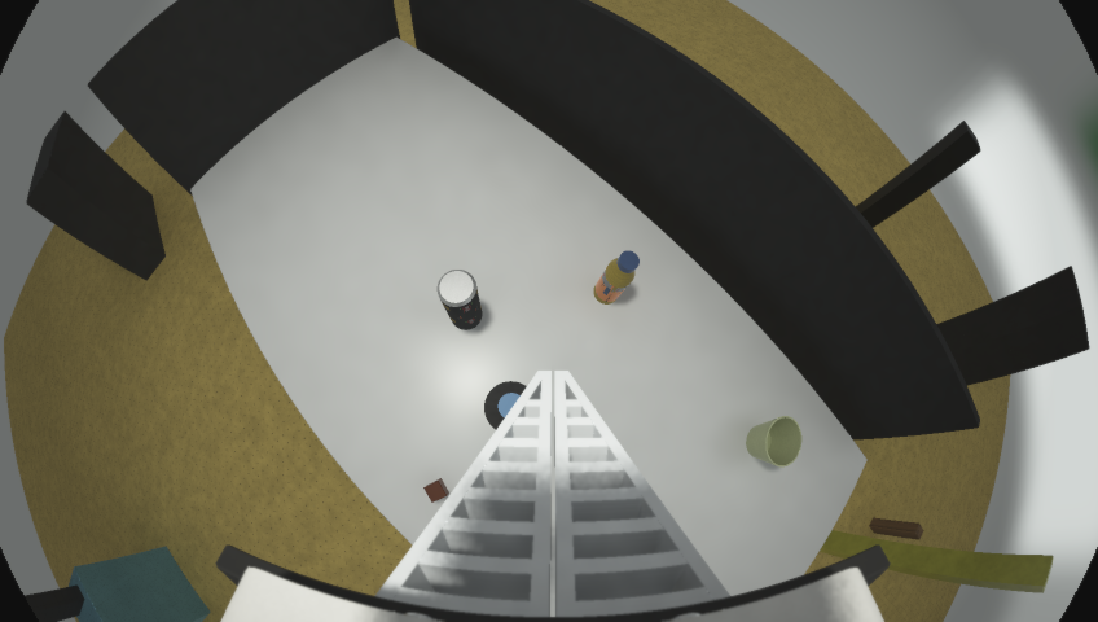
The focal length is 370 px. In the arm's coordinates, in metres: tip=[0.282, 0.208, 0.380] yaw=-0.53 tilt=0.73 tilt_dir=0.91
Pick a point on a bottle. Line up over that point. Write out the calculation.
Bottle: at (504, 403)
Spot straight below the gripper: (520, 408)
Offset right in the image: about -0.018 m
Offset up in the image: about 0.005 m
Image right, in the arm's axes = (cos(yaw), sin(yaw)) = (cos(-0.53), sin(-0.53)) = (0.863, -0.506)
Image up, in the arm's axes = (-sin(yaw), cos(yaw)) = (0.506, 0.863)
Move = offset right * image right + offset up * image up = -0.018 * (0.863, -0.506) + 0.005 * (0.506, 0.863) = (-0.013, 0.013) m
Goal = tip + move = (0.282, 0.208) + (-0.013, 0.013) = (0.269, 0.221) m
Distance to move = sqrt((-0.013)^2 + 0.013^2) = 0.018 m
Lined up to begin with (within 0.02 m)? 0.018 < 0.02, so yes
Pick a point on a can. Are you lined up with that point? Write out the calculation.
Can: at (460, 298)
Spot straight below the gripper: (520, 408)
Offset right in the image: about -0.080 m
Offset up in the image: about 0.139 m
Image right, in the arm's axes = (cos(yaw), sin(yaw)) = (cos(-0.53), sin(-0.53)) = (0.863, -0.506)
Image up, in the arm's axes = (-sin(yaw), cos(yaw)) = (0.506, 0.863)
Move = offset right * image right + offset up * image up = -0.080 * (0.863, -0.506) + 0.139 * (0.506, 0.863) = (0.001, 0.160) m
Goal = tip + move = (0.282, 0.208) + (0.001, 0.160) = (0.283, 0.368) m
Distance to move = sqrt(0.001^2 + 0.160^2) = 0.160 m
Lined up (within 0.02 m)? 0.160 >= 0.02, so no
